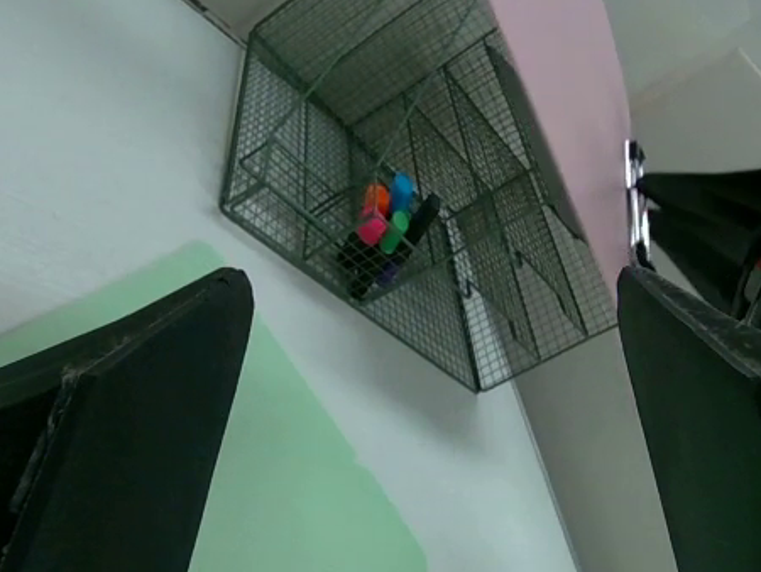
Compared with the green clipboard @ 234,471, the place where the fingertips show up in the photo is higher.
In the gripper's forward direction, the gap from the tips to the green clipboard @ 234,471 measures 5cm.
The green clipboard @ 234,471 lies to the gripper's left.
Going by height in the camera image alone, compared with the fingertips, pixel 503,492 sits lower.
